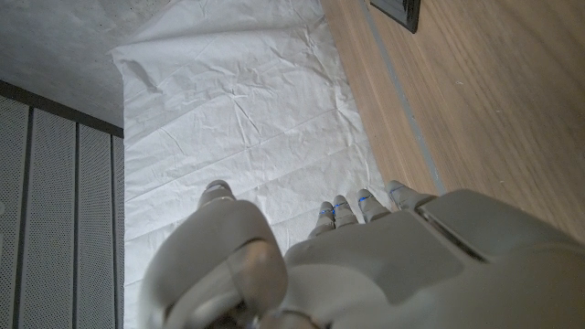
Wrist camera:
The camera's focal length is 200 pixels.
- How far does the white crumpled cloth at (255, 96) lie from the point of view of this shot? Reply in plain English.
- 64.5 cm from the camera.
